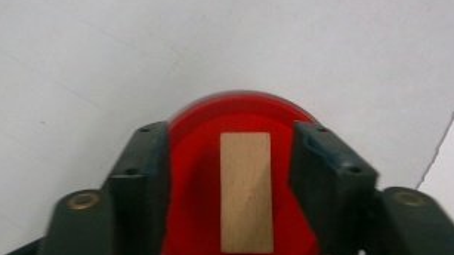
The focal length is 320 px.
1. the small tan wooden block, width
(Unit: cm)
1.3 centimetres wide.
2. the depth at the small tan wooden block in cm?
It's about 8.8 centimetres away.
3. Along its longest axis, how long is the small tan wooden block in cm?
Probably 3.2 centimetres.
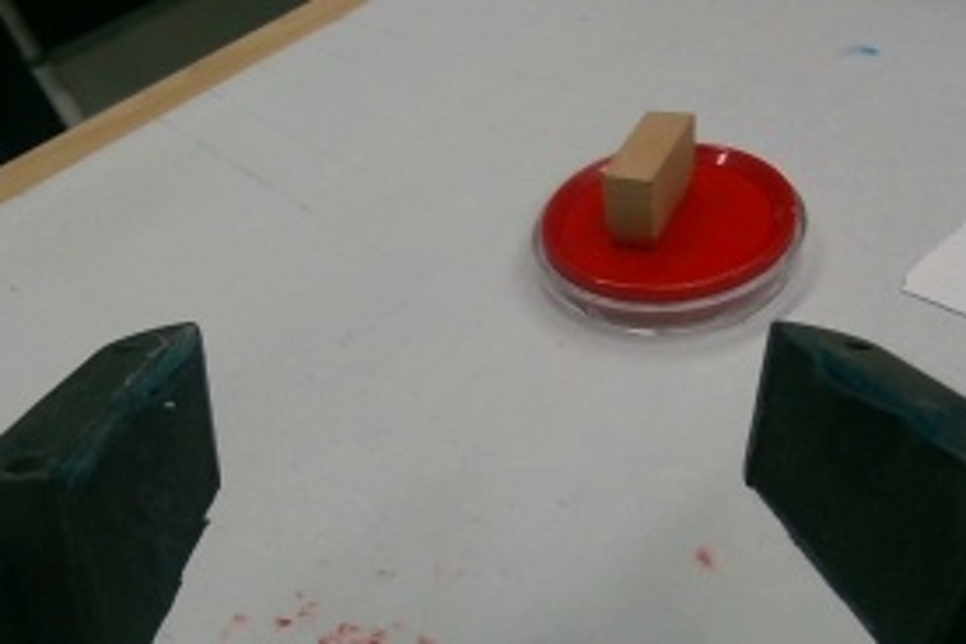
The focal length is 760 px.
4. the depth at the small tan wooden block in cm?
It's about 20.5 centimetres away.
